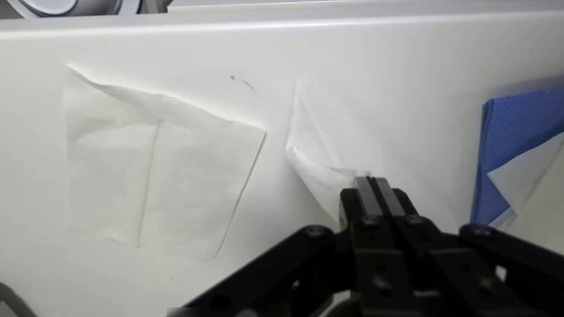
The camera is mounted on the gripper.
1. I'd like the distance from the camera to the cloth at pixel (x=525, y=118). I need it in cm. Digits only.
30.0
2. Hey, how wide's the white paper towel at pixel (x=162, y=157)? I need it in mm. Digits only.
154
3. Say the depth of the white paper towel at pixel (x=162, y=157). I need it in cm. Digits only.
33.4
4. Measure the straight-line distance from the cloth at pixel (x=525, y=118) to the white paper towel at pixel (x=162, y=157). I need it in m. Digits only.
0.299
